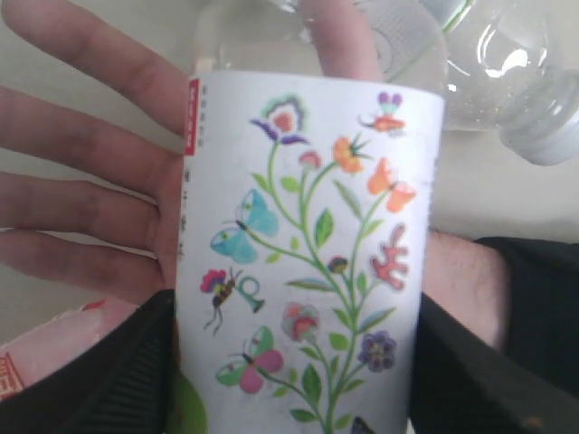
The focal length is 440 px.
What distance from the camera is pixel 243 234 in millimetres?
88

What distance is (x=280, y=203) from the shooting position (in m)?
0.087

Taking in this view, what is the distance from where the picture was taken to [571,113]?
176mm

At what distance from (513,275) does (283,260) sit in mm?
150

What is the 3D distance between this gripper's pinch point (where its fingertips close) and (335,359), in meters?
0.032

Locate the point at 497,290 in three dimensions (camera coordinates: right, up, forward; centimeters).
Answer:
(9.0, -3.9, 19.4)

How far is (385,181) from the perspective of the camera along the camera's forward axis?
0.292ft

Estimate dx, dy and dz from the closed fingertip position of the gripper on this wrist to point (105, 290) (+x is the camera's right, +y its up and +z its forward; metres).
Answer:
(-0.063, 0.003, 0.030)

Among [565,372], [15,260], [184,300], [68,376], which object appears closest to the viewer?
[68,376]

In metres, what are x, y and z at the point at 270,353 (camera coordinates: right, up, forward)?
(-0.003, -0.031, 0.089)

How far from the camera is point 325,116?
86 millimetres

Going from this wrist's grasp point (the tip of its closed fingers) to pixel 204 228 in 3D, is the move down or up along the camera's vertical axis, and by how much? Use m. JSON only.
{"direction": "up", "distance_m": 0.028}

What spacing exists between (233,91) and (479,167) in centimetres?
18.5

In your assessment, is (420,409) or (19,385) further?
(19,385)

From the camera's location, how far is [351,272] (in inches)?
3.50

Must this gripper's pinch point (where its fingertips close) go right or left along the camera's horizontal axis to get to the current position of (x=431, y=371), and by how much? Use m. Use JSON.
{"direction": "right", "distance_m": 0.028}

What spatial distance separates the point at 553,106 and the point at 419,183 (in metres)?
0.118

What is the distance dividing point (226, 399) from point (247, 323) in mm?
16

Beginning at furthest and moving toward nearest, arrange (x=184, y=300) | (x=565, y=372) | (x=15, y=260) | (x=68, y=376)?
(x=565, y=372)
(x=15, y=260)
(x=184, y=300)
(x=68, y=376)

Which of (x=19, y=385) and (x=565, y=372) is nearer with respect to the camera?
(x=19, y=385)

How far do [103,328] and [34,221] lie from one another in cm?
4.4

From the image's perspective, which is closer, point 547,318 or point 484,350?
point 484,350

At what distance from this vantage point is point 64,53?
0.399 ft

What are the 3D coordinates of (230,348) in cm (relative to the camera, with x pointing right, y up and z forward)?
(-1.2, -3.0, 9.0)

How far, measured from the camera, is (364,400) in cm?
9.1

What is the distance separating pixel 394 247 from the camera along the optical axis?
9.1cm

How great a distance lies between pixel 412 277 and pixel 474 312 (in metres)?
0.111
